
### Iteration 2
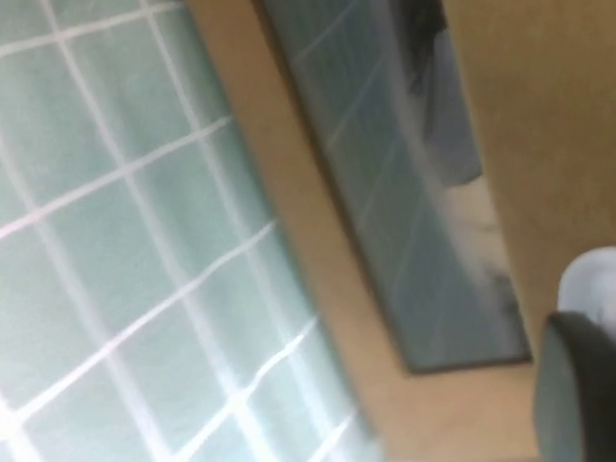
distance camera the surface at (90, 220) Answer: 25.6 centimeters
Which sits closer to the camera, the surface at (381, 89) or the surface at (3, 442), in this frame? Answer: the surface at (3, 442)
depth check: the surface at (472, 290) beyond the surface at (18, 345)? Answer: yep

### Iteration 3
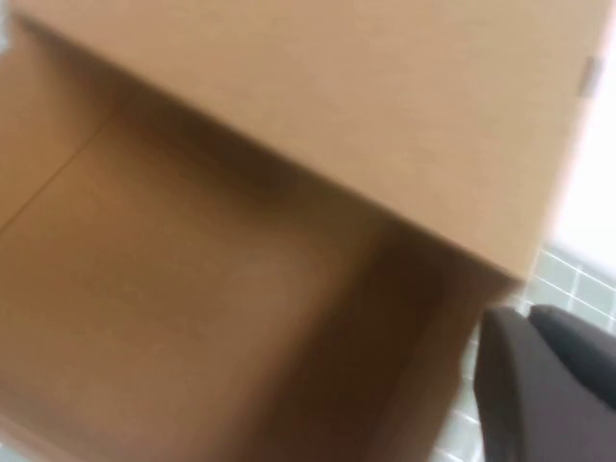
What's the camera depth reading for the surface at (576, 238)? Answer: 68.6 centimeters
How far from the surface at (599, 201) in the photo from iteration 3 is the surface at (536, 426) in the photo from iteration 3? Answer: 65.1 centimeters
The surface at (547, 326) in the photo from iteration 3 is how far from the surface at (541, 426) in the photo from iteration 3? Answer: 4.1 centimeters
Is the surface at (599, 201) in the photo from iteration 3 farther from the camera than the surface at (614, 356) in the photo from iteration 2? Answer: yep
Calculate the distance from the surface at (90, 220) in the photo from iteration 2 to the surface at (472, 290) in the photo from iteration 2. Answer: 14.1 centimeters
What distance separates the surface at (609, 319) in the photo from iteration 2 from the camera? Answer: 11.9 centimeters
